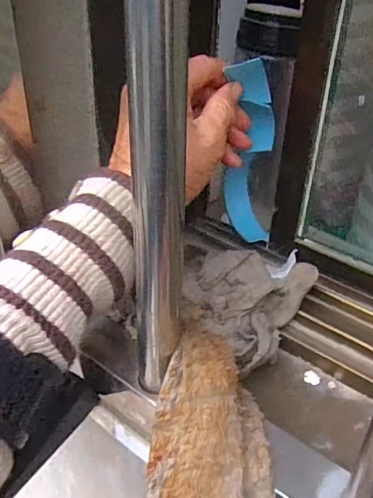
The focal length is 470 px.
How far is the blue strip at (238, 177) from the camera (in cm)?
34.9
